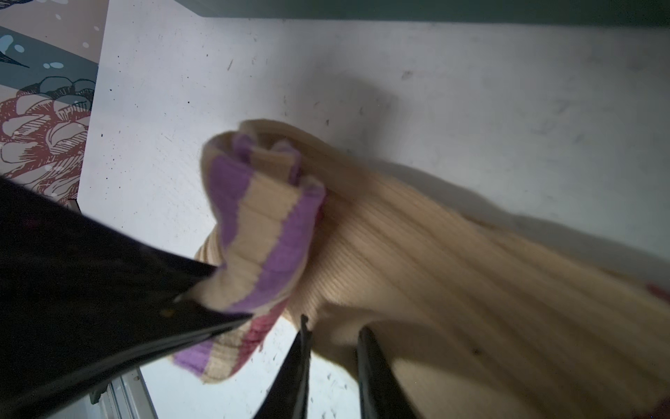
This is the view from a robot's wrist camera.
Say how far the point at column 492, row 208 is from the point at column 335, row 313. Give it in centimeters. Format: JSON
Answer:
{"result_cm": 6.8}
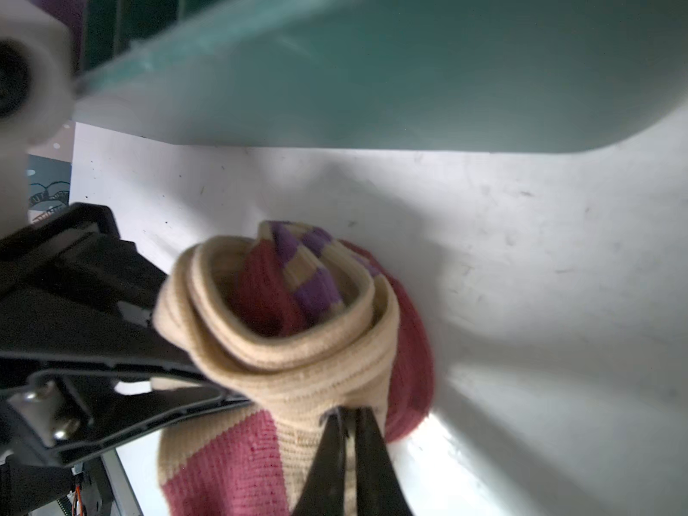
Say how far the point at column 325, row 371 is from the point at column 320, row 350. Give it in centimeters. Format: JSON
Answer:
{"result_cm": 0.5}
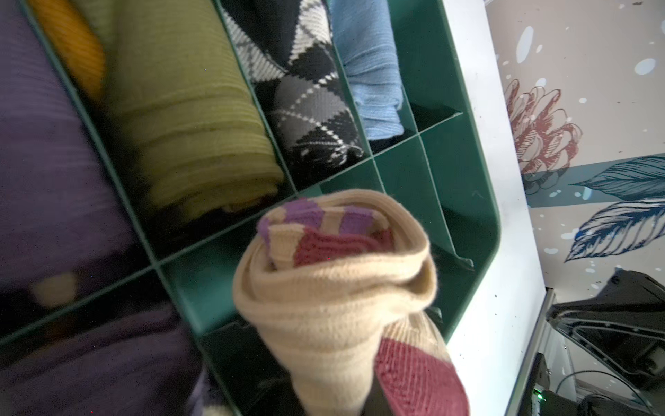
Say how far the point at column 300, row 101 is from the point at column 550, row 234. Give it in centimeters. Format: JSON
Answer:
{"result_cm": 76.4}
